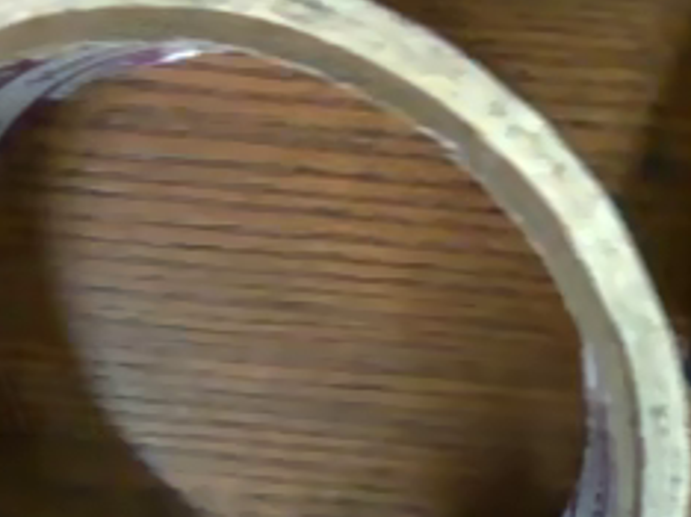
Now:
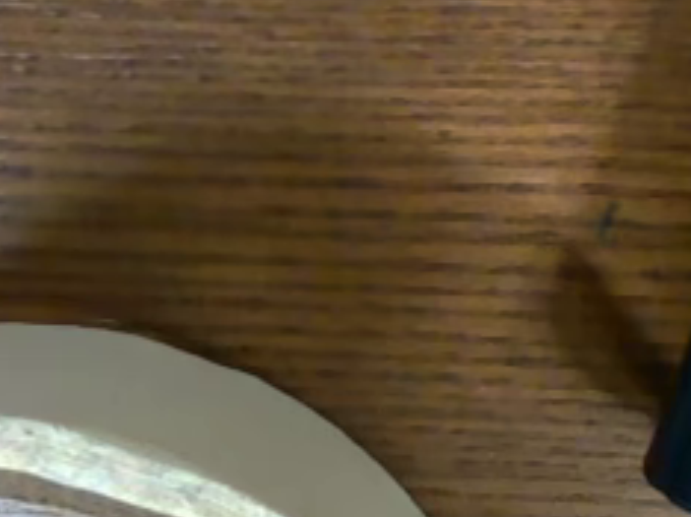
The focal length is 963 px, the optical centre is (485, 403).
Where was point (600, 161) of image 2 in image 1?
[656, 104]
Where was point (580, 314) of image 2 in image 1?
hidden
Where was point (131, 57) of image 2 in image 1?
out of view
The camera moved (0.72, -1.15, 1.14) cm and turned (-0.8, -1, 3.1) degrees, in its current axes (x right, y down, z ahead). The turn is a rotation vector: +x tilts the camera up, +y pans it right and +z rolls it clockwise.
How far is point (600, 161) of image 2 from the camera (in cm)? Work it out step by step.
Same point in image 1: (656, 104)
Lens distortion: small
Corrected for the turn = (656, 104) rotated by (0.8, 1, -3.1) degrees = (657, 79)
Parallax in y = 79 − 161 = -82 px
Pixels from centre = 79 − 403 = -324 px
Depth = (focal length × move down − pixels from centre × move ahead) / parallax = (963 × (-1.15) − (-324) × 1.14) / (-82) = (-1107.45 − (-369.36)) / (-82) = -738.09 / (-82) = 9.0 cm
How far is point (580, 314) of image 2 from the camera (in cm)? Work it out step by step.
Same point in image 1: hidden, so can't triangulate
Depth ≈ 9.2 cm
